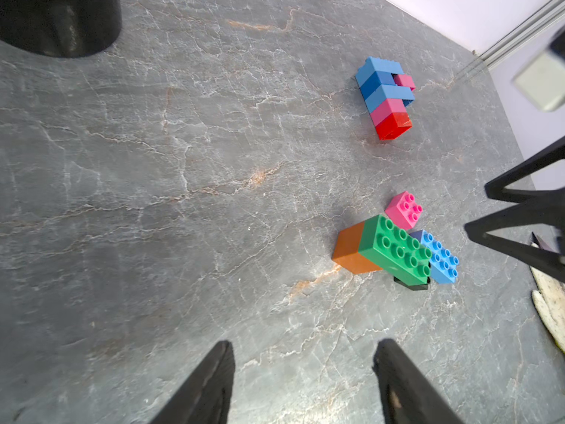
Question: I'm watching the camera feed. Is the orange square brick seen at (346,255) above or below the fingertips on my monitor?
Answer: In the 2D image, the orange square brick seen at (346,255) is above the fingertips.

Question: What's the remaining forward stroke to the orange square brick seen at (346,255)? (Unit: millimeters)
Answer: Roughly 127 mm ahead of the tips.

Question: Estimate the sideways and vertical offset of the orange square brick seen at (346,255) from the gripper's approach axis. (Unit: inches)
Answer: You'd move 1.7 in to the right and 2.0 in down.

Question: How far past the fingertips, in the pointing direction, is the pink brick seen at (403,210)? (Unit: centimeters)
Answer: That'd be 19.9 cm.

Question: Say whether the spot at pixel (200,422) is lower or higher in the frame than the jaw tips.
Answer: The spot at pixel (200,422) is lower in the frame.

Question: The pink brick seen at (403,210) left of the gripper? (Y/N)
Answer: N

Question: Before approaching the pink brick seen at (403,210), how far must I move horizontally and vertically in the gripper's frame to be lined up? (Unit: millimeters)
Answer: To line the gripper up with the pink brick seen at (403,210) in its own frame, it should move 119 mm to the right and 43 mm down.

